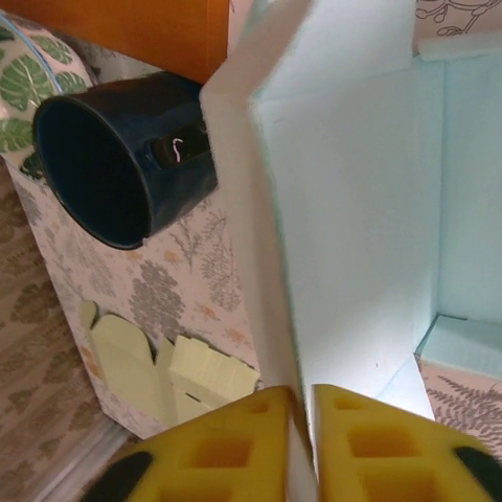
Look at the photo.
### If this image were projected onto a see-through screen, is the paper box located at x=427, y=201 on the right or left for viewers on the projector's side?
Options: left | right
right

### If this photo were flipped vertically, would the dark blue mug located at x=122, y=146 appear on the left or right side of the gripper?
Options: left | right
left

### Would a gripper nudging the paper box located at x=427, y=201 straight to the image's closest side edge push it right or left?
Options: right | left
right

